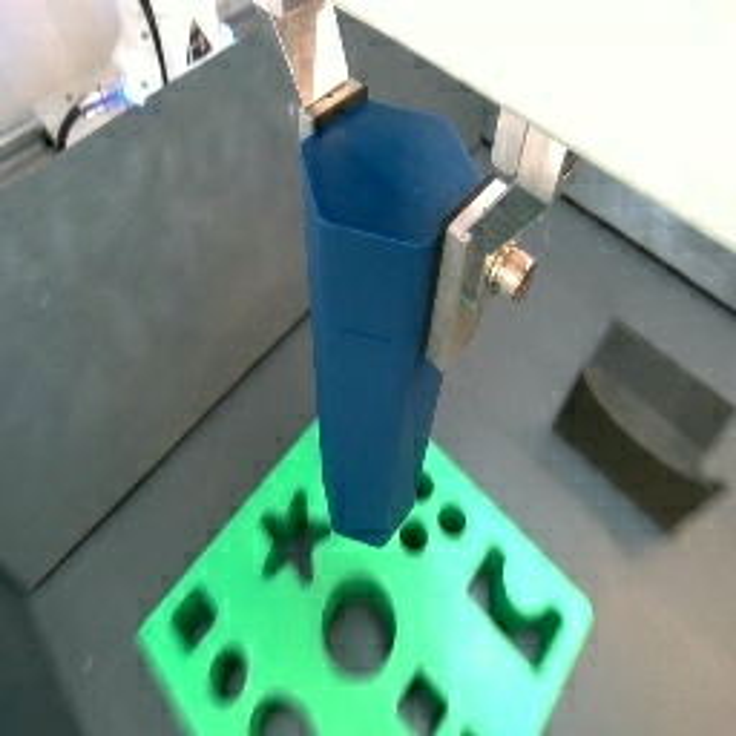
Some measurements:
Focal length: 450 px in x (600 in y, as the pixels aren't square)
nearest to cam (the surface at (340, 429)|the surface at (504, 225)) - the surface at (504, 225)
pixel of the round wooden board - not in this picture
